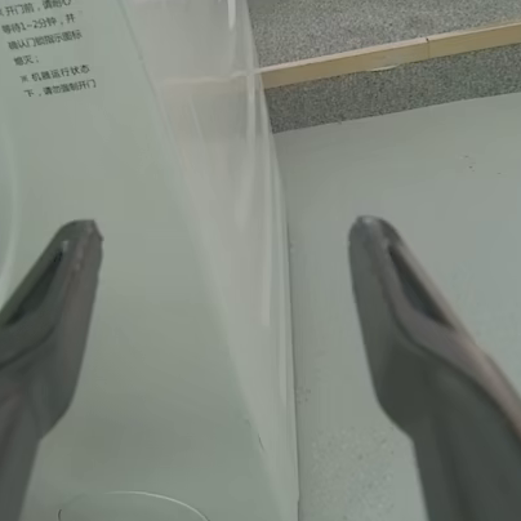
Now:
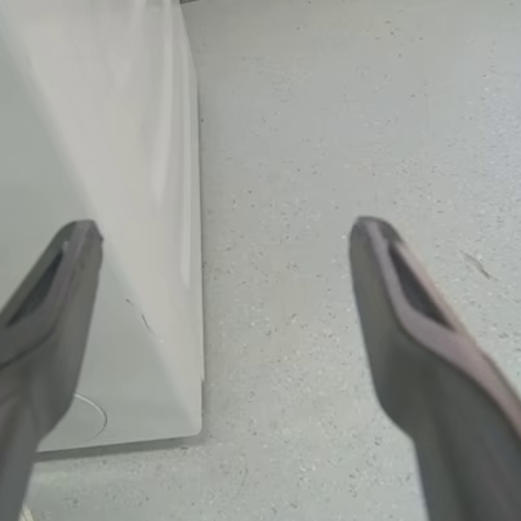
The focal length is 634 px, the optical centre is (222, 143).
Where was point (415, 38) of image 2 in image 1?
[494, 172]
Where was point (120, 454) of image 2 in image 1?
out of view
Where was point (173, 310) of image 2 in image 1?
[278, 429]
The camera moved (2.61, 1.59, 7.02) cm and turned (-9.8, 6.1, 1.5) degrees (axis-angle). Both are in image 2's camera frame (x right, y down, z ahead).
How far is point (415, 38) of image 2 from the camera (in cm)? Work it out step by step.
Match in image 1: (494, 172)
Lens distortion: small
Without the rotation = (494, 172) rotated by (9.8, -6.1, -1.5) degrees = (418, 58)
Shift in y = 58 - 38 = 20 px
Pixels from centre = 58 - 143 = -85 px
Depth = (focal length * move down - pixels from centre * move ahead) / shift = (634 * 1.59 - (-85) * 7.02) / 20 = (1008.06 - (-596.7)) / 20 = 1604.76 / 20 = 80.2 cm
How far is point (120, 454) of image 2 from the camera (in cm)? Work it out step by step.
Match in image 1: out of view, so can't triangulate
Depth by eye: about 46.8 cm
